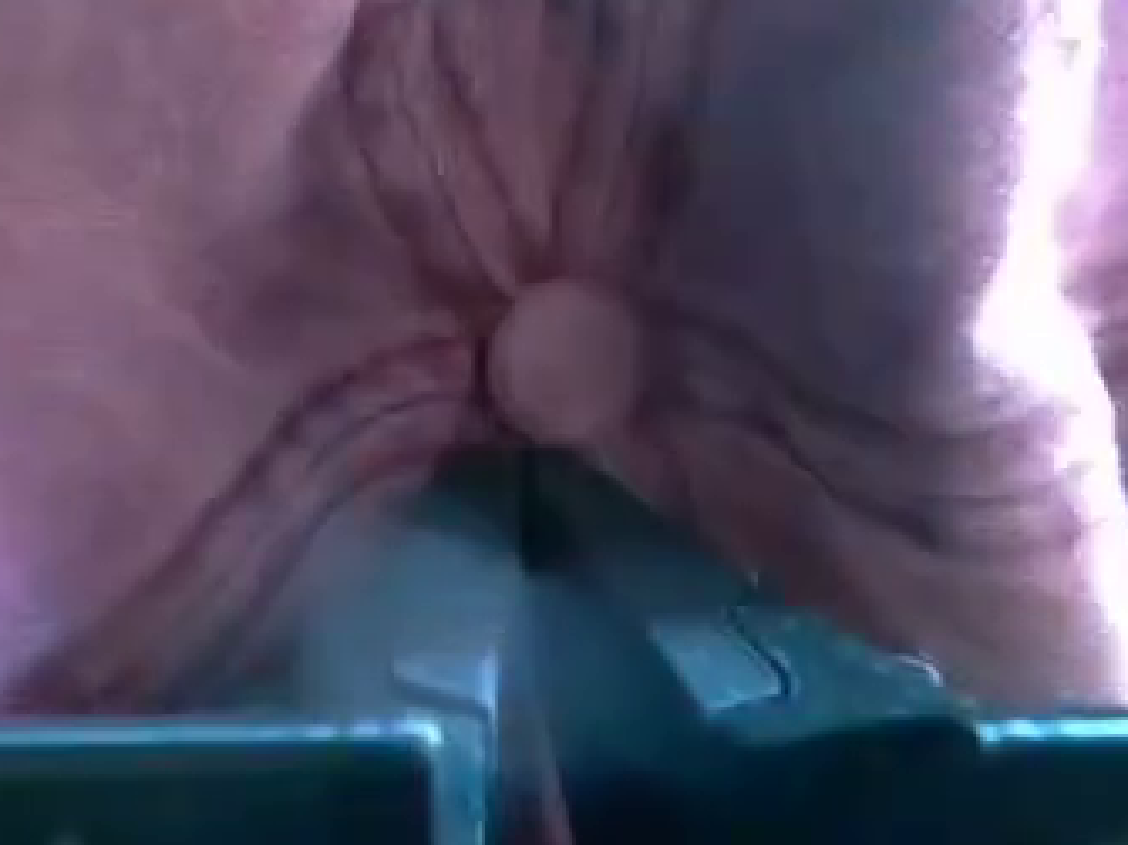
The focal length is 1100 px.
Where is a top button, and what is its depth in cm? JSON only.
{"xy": [567, 334], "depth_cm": 11.2}
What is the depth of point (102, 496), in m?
0.101
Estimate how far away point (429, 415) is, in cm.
11.1
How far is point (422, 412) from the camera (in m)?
0.110
